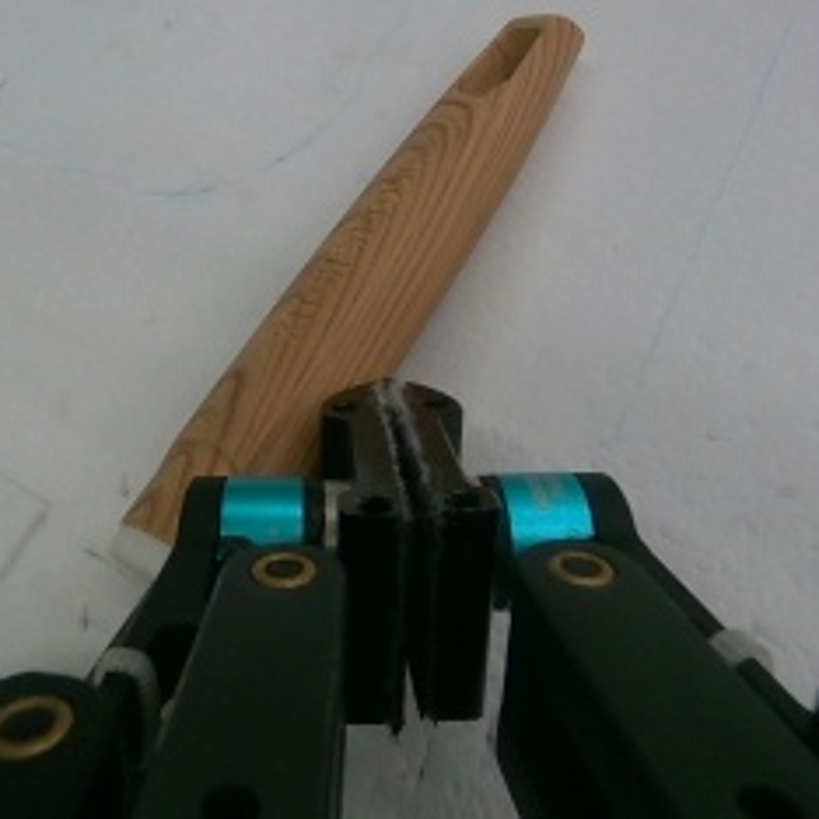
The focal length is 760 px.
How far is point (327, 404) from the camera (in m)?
0.095
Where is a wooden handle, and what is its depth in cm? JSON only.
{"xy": [344, 323], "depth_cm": 9.6}
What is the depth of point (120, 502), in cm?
12.3
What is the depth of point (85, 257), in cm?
14.5
